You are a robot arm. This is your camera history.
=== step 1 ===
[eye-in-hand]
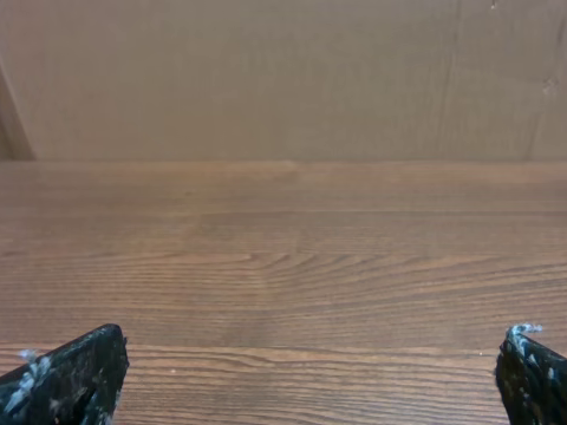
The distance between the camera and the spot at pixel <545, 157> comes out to 22.7 in.
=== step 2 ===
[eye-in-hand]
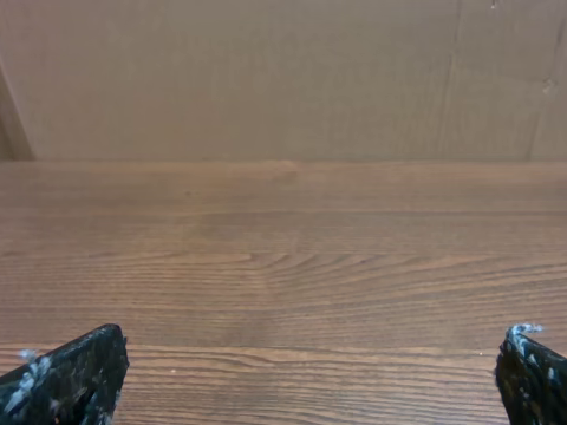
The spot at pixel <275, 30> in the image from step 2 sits 21.0 in from the camera.
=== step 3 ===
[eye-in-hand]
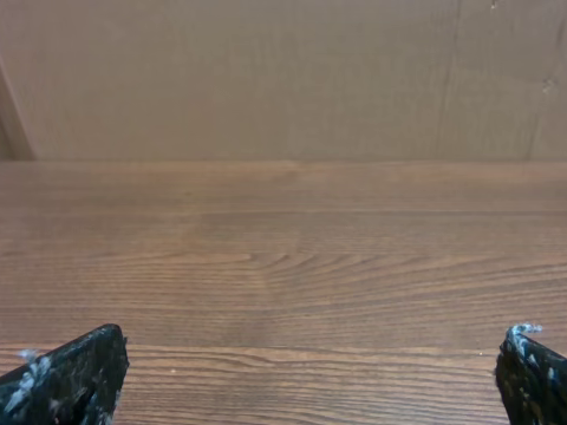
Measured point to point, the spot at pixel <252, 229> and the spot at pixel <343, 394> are 9.2 in apart.
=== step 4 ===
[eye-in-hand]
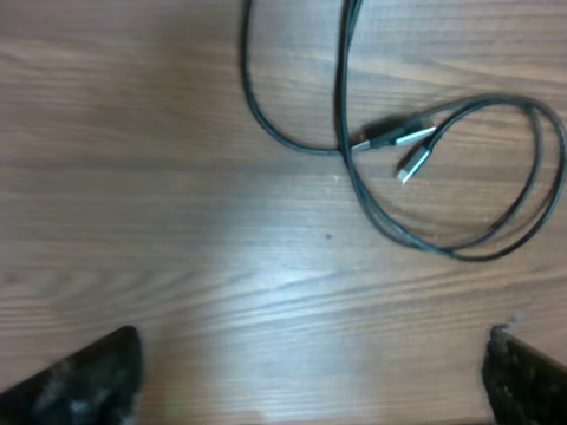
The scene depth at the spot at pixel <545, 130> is 10.4 in.
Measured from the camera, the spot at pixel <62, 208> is 11.0 in away.
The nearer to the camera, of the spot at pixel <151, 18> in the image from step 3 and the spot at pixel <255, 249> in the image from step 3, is the spot at pixel <255, 249> in the image from step 3.
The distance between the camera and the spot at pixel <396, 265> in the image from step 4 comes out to 12.2 in.
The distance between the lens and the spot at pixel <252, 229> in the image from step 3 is 17.9 in.
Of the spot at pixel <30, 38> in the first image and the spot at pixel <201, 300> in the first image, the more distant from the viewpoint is the spot at pixel <30, 38> in the first image.
